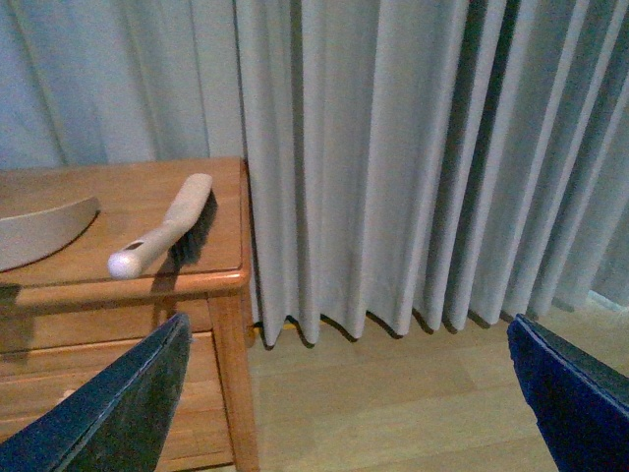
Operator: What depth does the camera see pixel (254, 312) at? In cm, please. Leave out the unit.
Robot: 96.4
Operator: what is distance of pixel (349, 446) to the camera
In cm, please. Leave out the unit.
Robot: 79.7
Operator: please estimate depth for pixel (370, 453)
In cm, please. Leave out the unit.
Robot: 78.5
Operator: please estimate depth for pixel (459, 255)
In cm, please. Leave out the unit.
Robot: 102.4
